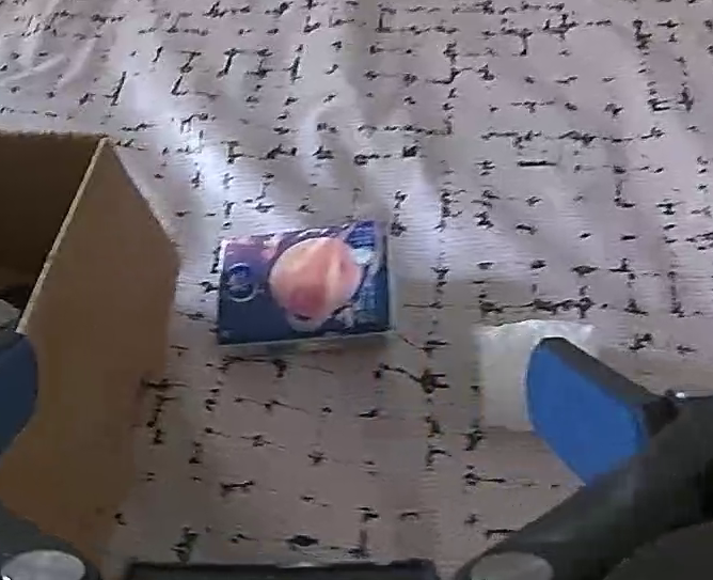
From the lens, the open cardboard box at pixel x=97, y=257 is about 26.1cm away.
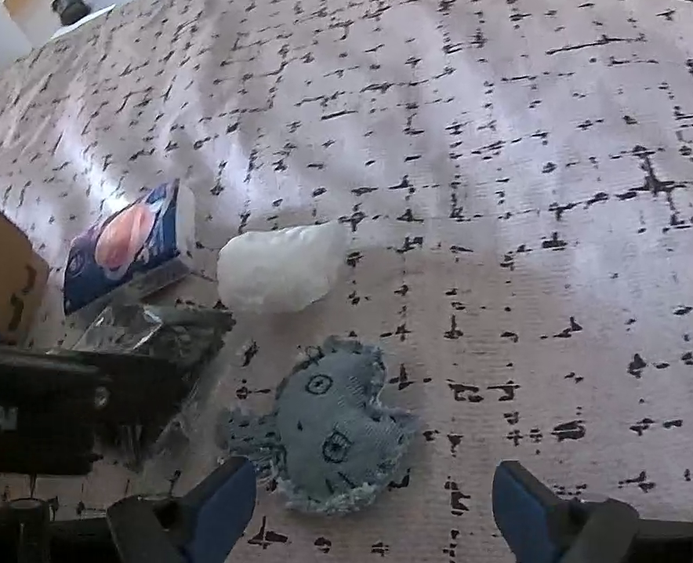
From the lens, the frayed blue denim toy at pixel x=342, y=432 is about 17.8cm away.
